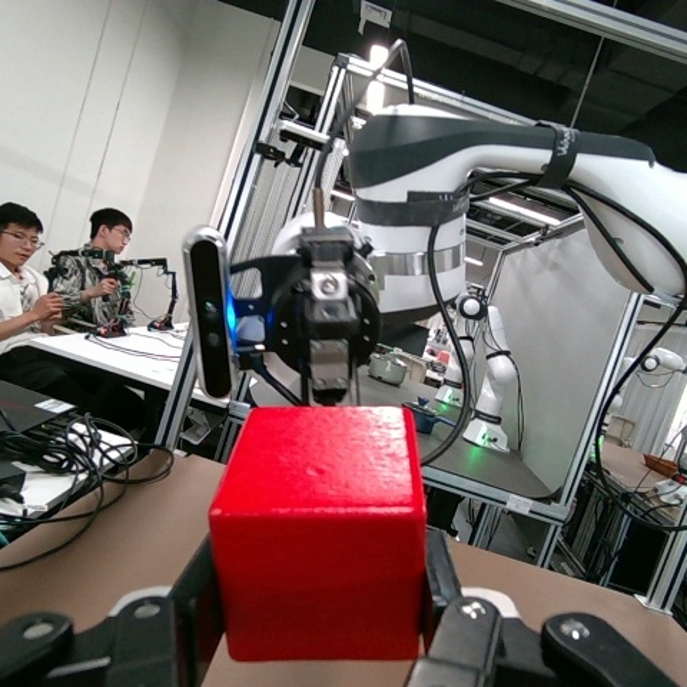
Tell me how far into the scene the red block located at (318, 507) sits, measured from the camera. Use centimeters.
12.2 cm

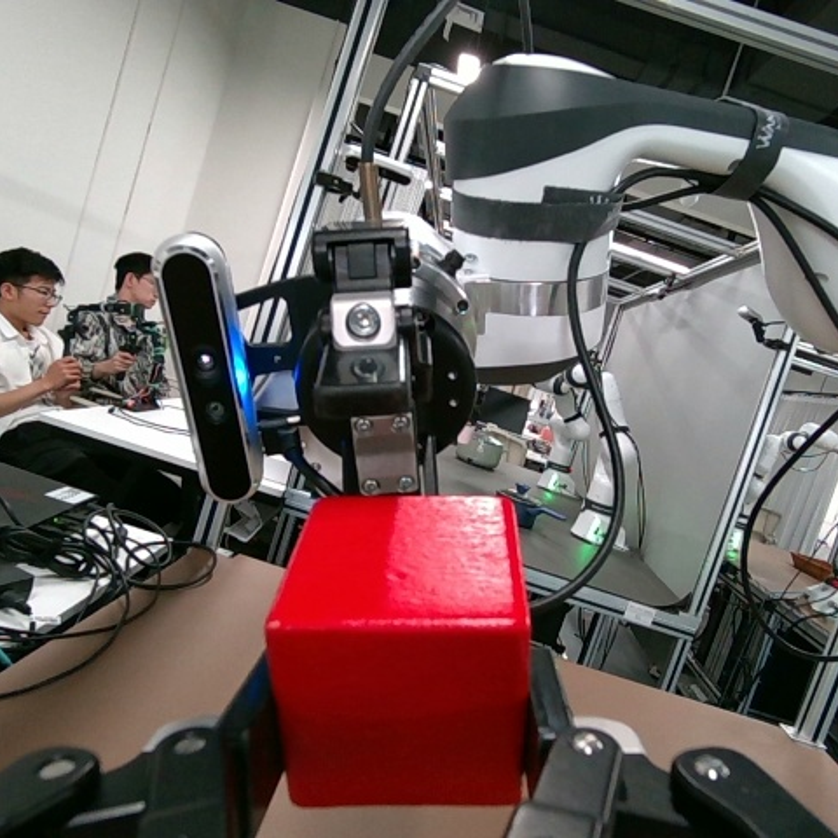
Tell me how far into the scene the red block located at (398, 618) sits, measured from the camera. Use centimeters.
12.3 cm

